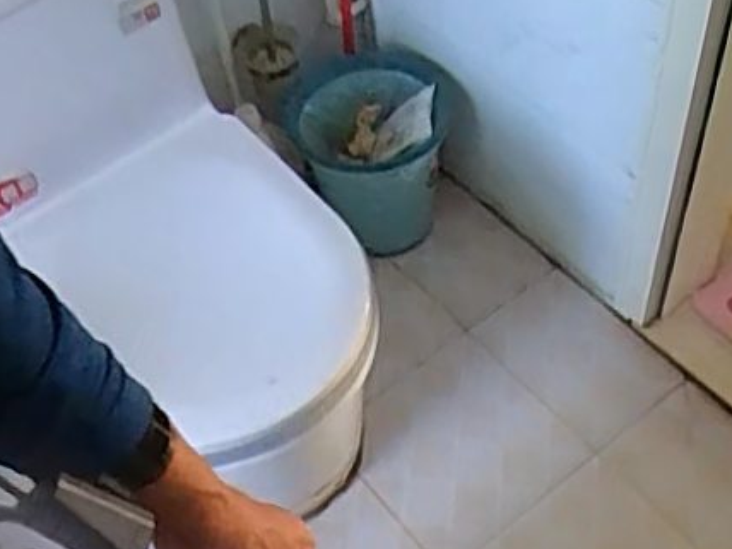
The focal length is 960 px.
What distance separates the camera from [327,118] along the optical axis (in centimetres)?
169.4

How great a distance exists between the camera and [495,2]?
145.2cm

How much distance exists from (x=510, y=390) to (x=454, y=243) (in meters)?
0.31

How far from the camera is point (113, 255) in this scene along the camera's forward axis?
1.36 meters

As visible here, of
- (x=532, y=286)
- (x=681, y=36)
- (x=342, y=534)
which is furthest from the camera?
(x=532, y=286)

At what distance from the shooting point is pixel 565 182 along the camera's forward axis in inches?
62.23

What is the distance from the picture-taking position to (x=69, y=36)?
4.151 ft

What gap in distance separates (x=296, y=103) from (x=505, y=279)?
18.34 inches

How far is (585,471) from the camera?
1.47 meters

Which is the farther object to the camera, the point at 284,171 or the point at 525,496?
the point at 525,496

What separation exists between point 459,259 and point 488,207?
0.505 ft

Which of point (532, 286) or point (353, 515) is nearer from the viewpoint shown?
point (353, 515)

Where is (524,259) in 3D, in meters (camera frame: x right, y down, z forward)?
(0.280, -0.027, 1.702)

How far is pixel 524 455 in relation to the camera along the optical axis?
4.903ft

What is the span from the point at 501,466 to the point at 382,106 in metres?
0.63

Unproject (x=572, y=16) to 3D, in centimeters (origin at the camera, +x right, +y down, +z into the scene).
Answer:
(28.7, -35.9, 133.3)

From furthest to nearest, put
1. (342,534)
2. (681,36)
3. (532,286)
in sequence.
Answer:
1. (532,286)
2. (342,534)
3. (681,36)

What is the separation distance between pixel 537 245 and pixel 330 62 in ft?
1.59

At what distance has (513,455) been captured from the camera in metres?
1.50

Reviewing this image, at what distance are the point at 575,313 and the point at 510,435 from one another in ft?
0.83

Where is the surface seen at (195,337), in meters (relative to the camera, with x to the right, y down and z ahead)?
(-0.238, 0.088, 1.351)

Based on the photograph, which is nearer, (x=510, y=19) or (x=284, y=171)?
(x=284, y=171)

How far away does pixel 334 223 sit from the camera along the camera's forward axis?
50.57 inches
